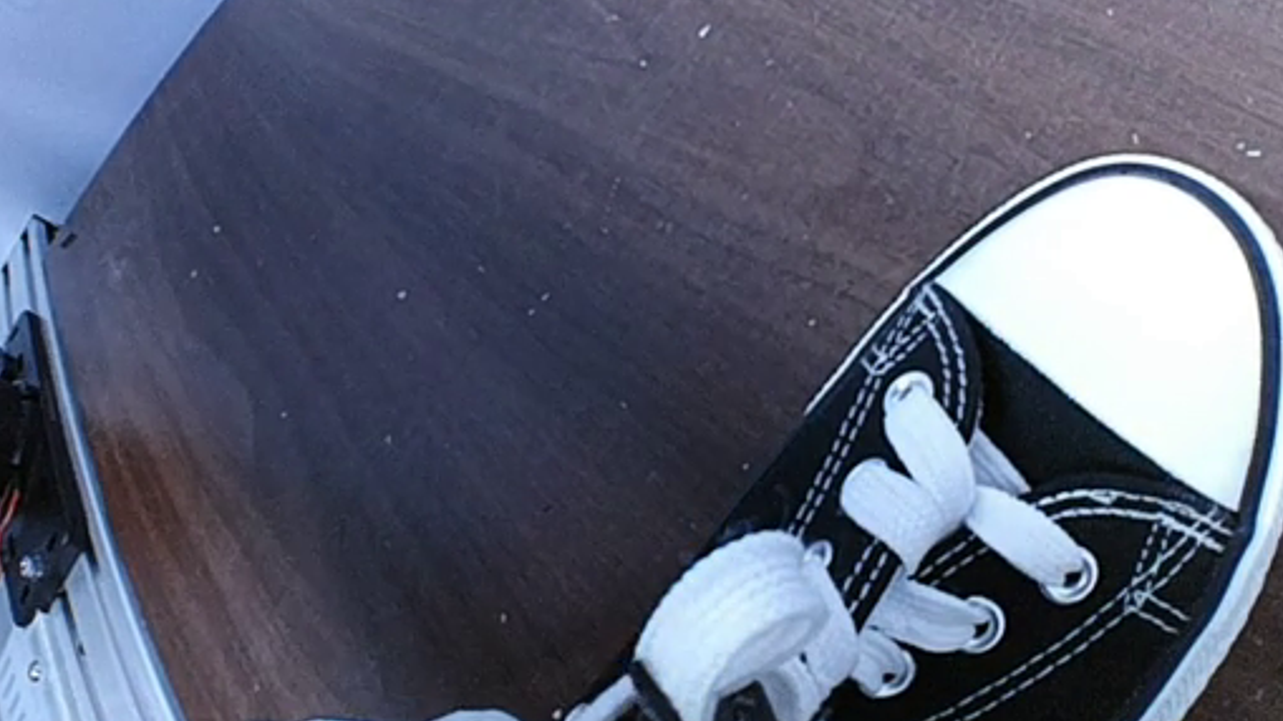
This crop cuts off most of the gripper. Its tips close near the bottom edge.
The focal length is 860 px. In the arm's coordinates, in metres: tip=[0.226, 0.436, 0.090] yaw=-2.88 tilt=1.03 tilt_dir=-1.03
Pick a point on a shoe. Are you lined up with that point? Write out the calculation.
Shoe: at (994, 563)
Spot straight below the gripper: (819, 713)
Error right in the picture ≈ 0.031 m
Error up in the picture ≈ 0.022 m
Picture right, in the arm's axes = (cos(yaw), sin(yaw)) = (cos(-2.88), sin(-2.88)) = (-0.966, -0.259)
Picture up, in the arm's axes = (-sin(yaw), cos(yaw)) = (0.259, -0.966)
Move = error right × picture right + error up × picture up = 0.031 × (-0.966, -0.259) + 0.022 × (0.259, -0.966) = (-0.024, -0.029) m
Goal = tip + move = (0.226, 0.436) + (-0.024, -0.029) = (0.202, 0.407) m
Distance to move = √((-0.024)² + (-0.029)²) = 0.038 m
Lined up (within 0.02 m)? 0.038 ≥ 0.02, so no
